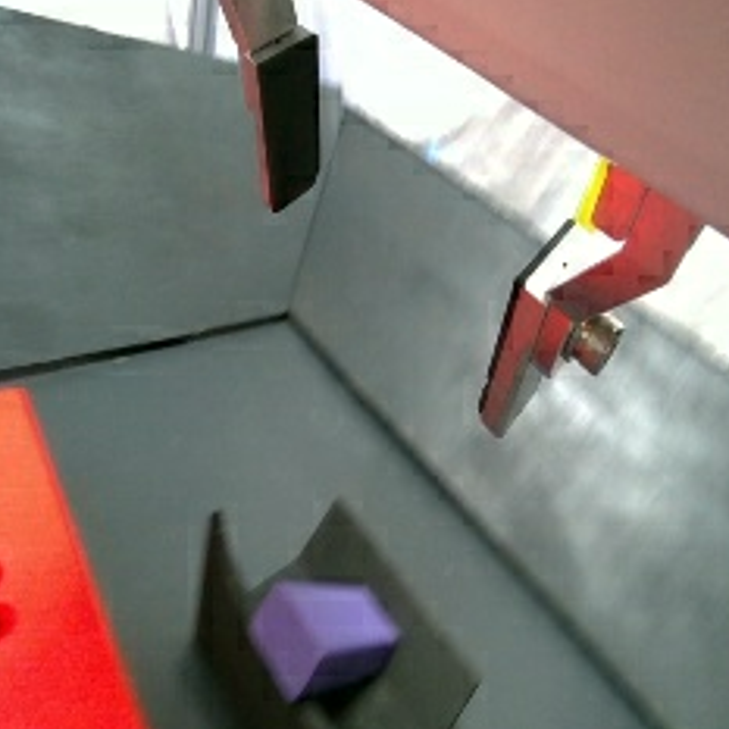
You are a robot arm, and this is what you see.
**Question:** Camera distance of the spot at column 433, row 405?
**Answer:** 44.4 centimeters

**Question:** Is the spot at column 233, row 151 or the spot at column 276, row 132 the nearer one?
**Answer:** the spot at column 276, row 132

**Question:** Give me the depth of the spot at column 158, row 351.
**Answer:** 42.6 centimeters

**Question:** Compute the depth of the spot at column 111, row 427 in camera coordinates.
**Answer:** 35.2 centimeters

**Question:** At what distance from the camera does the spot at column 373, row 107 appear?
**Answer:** 65.7 centimeters

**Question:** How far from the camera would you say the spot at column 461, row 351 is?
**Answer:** 45.6 centimeters

